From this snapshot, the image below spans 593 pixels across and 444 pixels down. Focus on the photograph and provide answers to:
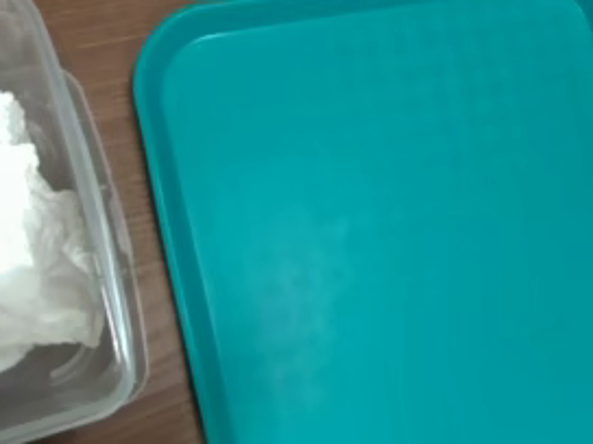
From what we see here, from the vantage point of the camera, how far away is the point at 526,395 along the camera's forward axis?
1.369ft

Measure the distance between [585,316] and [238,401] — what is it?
0.22 metres

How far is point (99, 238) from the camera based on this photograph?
290 millimetres

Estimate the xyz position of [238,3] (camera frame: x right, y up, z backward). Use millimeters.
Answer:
(-33, 122, -409)

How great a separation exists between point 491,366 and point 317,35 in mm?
221

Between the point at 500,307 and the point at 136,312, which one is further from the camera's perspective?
the point at 500,307

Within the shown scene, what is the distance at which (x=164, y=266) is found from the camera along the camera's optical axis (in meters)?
0.39

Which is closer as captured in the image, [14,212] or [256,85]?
[14,212]

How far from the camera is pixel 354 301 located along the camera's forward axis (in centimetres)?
40.7

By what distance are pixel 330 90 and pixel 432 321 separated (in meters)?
0.15

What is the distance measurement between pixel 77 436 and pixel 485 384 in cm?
23.5

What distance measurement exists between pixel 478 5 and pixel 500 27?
1.9 cm

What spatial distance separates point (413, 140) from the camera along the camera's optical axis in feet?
1.41

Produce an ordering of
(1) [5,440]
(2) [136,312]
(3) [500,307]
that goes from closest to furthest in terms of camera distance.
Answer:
1. (1) [5,440]
2. (2) [136,312]
3. (3) [500,307]

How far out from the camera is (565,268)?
43.4cm

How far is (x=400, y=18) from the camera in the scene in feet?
1.44

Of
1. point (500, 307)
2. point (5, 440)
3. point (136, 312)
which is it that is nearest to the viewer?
point (5, 440)

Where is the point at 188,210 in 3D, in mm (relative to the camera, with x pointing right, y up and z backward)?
(-61, 6, -399)

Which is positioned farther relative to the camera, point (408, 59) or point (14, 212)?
point (408, 59)

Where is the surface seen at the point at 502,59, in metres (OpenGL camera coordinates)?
(0.126, 0.099, -0.447)

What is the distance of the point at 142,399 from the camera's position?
0.38m

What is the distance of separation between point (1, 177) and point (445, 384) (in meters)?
0.27

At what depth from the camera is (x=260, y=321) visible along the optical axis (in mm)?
396
